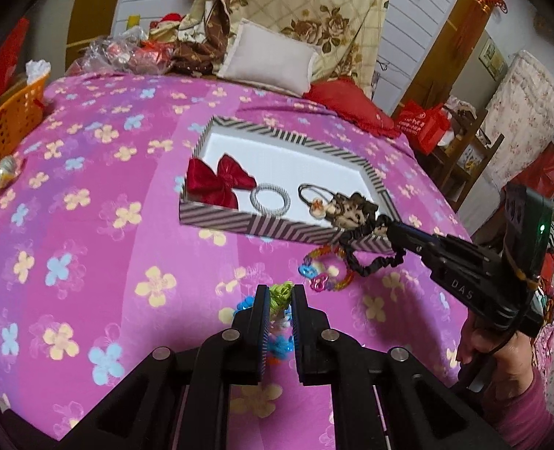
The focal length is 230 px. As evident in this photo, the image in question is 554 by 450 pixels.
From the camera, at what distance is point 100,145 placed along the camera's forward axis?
26.8 cm

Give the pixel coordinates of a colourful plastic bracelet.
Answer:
(327,272)

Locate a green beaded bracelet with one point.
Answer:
(282, 294)

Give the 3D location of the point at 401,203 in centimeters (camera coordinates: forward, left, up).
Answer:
(45.2, -28.0, 5.1)

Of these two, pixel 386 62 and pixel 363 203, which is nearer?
pixel 363 203

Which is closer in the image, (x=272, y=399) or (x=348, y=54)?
(x=272, y=399)

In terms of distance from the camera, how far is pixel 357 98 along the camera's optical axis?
774 millimetres

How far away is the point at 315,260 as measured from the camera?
0.866 ft

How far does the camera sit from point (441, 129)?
953 mm

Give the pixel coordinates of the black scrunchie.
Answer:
(370, 268)

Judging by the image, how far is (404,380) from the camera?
0.157ft

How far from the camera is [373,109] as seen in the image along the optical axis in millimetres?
754

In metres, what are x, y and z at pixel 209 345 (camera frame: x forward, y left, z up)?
(0.069, 0.024, -0.042)

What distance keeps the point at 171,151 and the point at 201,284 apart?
22.4cm

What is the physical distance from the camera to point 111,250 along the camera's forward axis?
185mm

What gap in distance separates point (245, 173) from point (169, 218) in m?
0.125

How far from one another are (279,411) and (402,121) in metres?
1.517

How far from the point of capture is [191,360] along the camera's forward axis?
63 mm

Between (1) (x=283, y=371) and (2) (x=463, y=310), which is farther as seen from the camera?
(2) (x=463, y=310)

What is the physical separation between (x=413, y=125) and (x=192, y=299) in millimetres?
1400
